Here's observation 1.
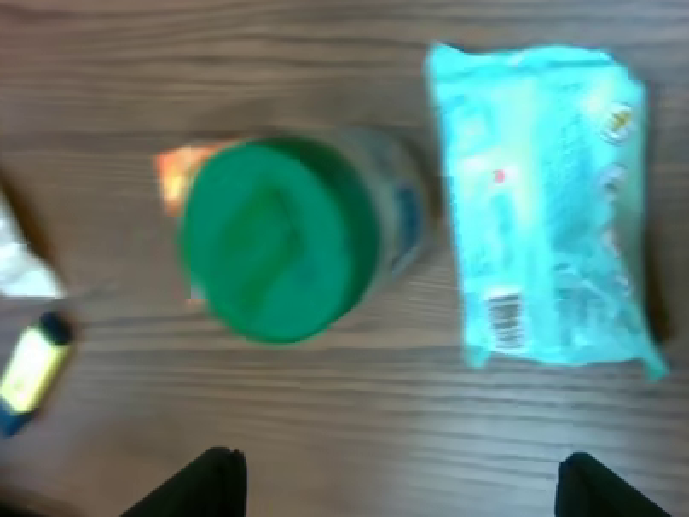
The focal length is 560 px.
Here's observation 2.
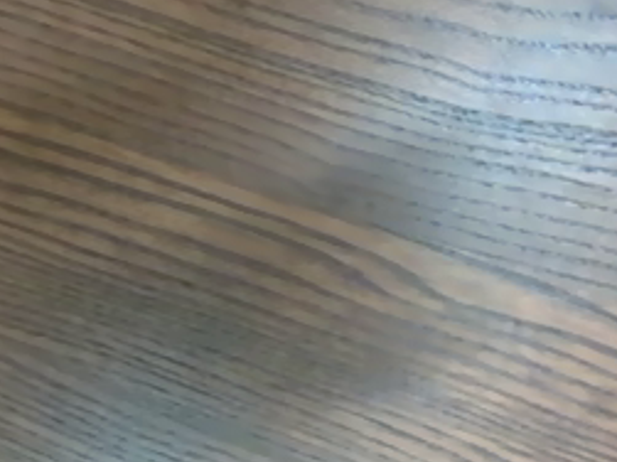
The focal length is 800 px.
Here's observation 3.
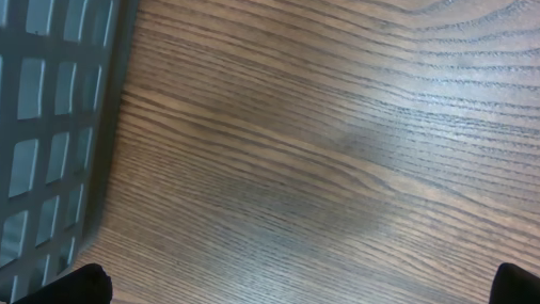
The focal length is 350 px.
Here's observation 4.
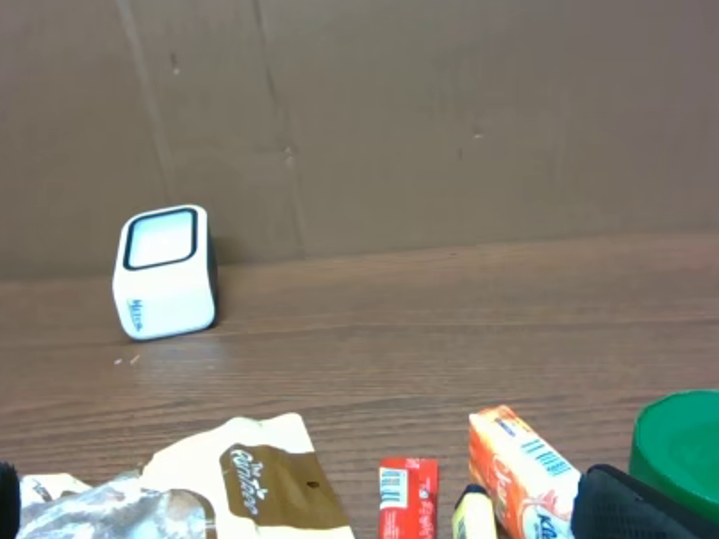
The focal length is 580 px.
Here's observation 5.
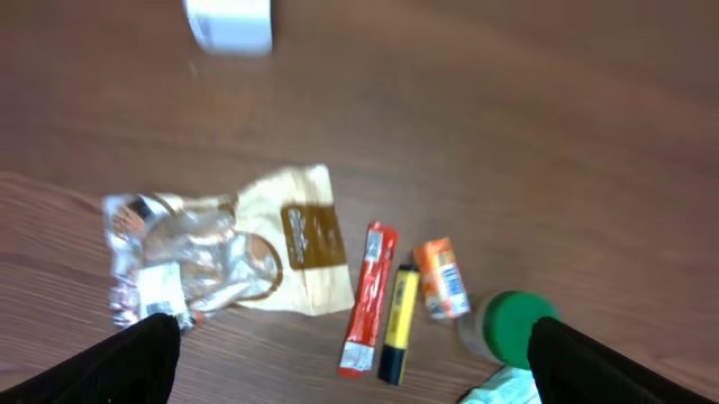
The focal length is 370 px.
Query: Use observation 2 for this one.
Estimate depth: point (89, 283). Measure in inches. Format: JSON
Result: {"answer_in": 9.5}
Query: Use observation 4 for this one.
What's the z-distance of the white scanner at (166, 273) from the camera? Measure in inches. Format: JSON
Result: {"answer_in": 20.2}
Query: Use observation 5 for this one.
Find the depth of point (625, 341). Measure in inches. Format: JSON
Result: {"answer_in": 15.9}
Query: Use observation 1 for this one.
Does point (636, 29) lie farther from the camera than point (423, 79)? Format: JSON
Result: {"answer": false}
